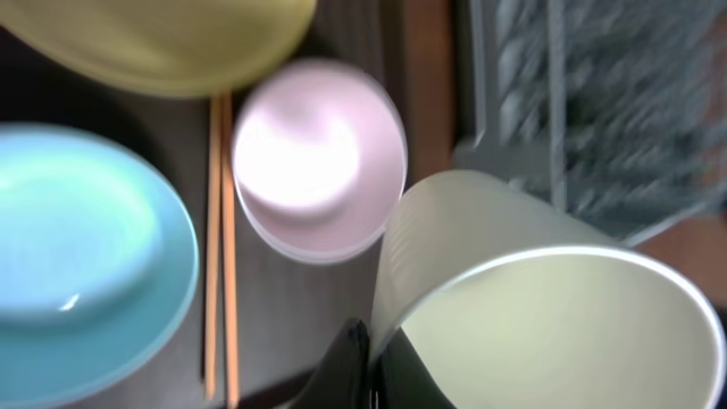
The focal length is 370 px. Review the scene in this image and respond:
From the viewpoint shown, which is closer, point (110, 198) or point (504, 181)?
point (110, 198)

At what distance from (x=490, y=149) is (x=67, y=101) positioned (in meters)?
0.294

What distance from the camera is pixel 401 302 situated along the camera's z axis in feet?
0.246

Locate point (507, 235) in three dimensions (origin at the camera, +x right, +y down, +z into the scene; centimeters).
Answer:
(2.7, 0.6, 7.2)

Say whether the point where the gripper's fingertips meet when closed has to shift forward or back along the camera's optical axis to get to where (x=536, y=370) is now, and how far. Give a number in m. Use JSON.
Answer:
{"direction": "forward", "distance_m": 0.020}

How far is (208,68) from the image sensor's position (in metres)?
0.213

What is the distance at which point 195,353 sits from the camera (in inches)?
9.35

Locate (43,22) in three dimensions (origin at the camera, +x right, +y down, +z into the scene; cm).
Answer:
(-15.6, -8.8, 17.6)

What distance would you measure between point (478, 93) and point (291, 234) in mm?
199

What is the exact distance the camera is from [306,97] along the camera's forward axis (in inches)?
9.45

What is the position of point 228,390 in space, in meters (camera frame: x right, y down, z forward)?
(-0.093, 0.125, 0.249)

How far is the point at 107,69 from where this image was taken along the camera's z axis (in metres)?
0.186

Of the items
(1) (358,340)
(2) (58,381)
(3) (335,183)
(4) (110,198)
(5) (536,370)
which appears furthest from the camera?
(3) (335,183)

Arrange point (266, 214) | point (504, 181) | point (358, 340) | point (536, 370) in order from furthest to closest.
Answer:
point (504, 181)
point (266, 214)
point (536, 370)
point (358, 340)

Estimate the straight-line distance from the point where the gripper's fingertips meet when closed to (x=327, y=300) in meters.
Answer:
0.201

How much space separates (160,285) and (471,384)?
0.176 m

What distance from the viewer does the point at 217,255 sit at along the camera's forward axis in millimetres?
239

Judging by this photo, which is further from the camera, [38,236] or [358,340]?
[38,236]

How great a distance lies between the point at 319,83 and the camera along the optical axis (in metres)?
0.230

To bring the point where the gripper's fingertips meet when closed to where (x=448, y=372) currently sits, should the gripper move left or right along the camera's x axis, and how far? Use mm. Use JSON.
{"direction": "right", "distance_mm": 28}

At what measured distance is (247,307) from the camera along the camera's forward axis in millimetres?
254

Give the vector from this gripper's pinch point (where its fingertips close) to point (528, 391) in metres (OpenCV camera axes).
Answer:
(0.051, 0.023, 0.017)

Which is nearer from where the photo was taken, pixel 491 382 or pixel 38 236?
pixel 491 382

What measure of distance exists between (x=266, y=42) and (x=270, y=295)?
0.169 metres

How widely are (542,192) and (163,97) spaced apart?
0.273 metres

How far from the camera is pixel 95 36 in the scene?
0.625 feet

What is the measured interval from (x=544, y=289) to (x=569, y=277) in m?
0.012
